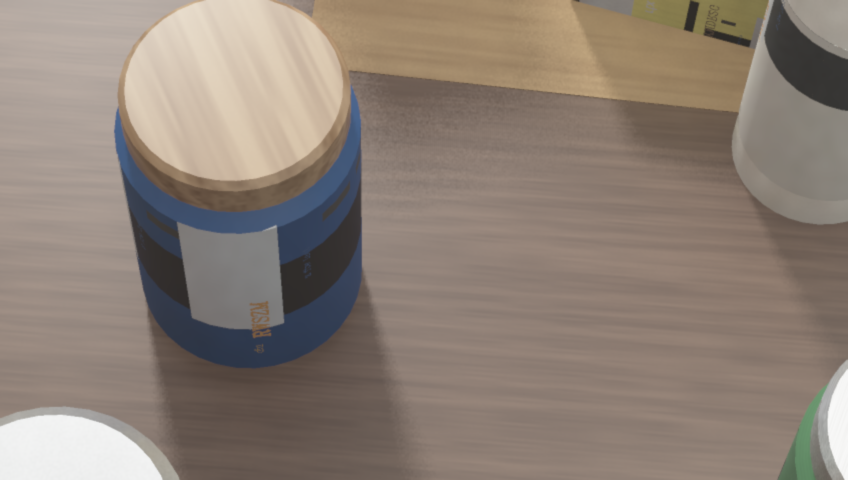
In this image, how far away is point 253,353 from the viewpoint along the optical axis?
2.161 feet

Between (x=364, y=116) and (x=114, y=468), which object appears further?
(x=364, y=116)

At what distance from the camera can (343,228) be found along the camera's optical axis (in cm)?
62.6

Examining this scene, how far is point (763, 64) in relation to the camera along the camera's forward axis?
2.163 ft

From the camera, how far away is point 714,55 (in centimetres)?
73.1

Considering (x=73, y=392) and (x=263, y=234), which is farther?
(x=73, y=392)

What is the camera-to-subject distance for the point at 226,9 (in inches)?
23.80

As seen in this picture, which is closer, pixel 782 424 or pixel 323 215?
pixel 323 215

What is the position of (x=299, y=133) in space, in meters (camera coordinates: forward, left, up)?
(0.586, 0.033, 0.028)

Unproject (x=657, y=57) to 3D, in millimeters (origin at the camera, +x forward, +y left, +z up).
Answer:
(730, -76, 59)

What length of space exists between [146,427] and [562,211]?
0.146 m

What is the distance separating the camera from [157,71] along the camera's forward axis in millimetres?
595

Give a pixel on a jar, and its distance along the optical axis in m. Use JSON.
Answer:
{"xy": [242, 179], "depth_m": 0.579}

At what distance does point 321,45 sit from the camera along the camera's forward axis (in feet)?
1.967

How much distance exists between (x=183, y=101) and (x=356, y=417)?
126 millimetres

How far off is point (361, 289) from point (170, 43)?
122 millimetres

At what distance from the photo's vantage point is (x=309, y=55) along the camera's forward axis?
0.598 m

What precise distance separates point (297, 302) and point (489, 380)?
0.231ft
